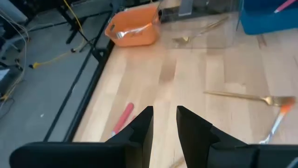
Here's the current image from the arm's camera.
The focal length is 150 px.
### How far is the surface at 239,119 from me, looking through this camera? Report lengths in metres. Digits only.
0.341

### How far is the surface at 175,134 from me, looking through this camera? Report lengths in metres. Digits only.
0.370

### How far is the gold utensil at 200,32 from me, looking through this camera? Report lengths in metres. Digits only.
0.526

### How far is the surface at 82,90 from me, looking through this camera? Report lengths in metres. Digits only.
1.897

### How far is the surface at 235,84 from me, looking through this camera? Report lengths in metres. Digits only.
0.389

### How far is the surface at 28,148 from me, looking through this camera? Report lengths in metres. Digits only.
0.035

